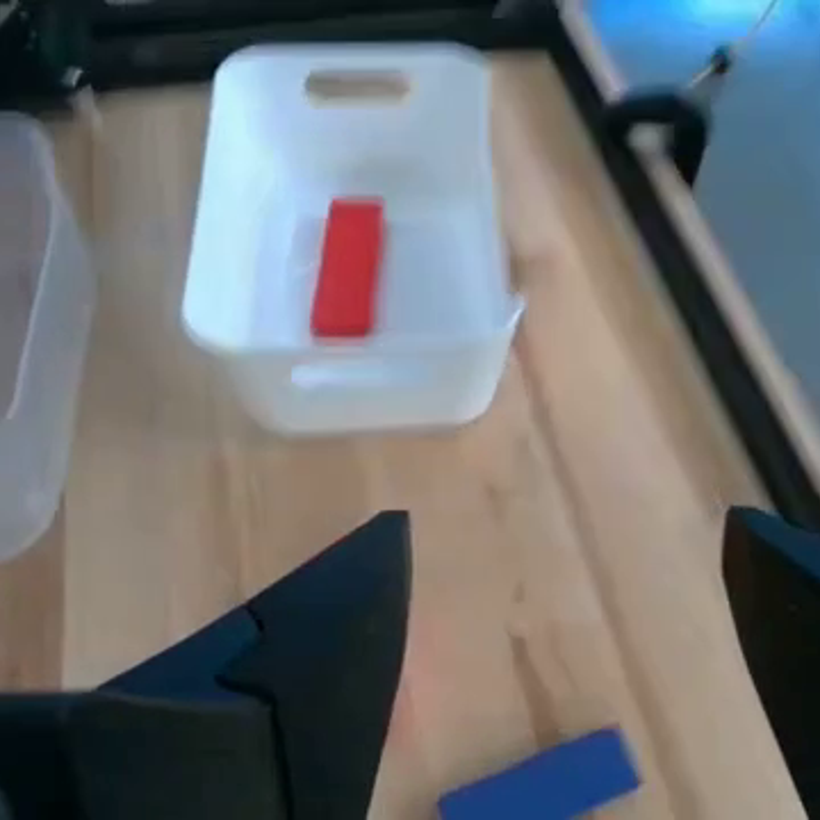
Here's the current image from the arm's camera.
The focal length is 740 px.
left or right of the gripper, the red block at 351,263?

Left.

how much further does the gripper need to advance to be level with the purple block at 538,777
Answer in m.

0.116 m.

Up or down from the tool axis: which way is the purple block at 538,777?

Down.

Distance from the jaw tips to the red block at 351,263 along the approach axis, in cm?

30.5 cm.

